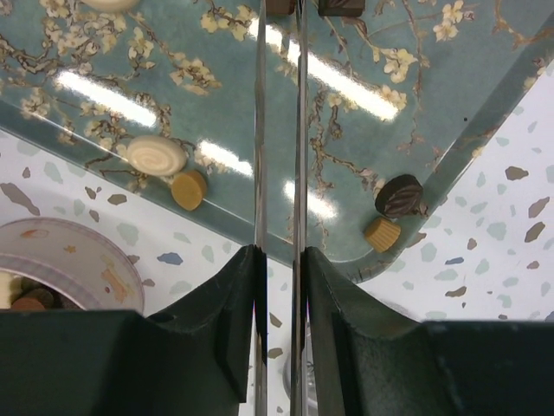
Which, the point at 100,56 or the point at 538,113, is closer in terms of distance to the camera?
the point at 100,56

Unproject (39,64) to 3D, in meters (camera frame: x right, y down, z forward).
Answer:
(-0.151, -0.092, 0.208)

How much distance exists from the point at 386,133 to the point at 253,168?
0.10 m

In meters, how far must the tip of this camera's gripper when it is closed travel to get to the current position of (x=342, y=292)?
0.06

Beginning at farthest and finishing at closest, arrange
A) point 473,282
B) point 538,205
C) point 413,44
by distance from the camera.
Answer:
1. point 473,282
2. point 538,205
3. point 413,44

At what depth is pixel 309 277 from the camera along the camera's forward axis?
0.13 meters

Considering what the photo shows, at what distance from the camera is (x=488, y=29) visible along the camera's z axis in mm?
218

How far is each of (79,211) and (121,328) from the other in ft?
0.84

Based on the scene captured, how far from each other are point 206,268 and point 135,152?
10.7 cm

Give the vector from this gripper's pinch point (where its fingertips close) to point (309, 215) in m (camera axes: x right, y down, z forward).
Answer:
(0.021, -0.016, 0.111)

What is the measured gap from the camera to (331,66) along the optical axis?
219 millimetres

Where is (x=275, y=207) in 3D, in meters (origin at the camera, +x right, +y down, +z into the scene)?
(-0.006, -0.004, 0.256)

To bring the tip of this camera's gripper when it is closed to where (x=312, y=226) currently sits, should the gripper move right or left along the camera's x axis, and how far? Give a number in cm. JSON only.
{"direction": "right", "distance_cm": 2.3}

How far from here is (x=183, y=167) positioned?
239mm

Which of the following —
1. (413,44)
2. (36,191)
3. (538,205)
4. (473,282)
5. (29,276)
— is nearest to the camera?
(29,276)

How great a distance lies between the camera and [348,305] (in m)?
0.08

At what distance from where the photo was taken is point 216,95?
0.22 m

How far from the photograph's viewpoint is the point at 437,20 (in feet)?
0.70

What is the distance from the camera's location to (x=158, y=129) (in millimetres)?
227

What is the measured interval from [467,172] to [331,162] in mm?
109

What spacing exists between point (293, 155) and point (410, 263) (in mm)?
140

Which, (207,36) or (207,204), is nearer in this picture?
(207,36)

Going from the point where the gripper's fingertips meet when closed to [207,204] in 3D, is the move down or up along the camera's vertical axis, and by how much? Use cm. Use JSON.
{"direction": "up", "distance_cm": 2.4}

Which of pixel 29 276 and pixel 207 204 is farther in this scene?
pixel 207 204

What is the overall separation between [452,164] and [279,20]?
15.4 cm

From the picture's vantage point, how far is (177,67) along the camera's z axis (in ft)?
0.70

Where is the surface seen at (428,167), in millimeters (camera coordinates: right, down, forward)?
(108, -34, 252)
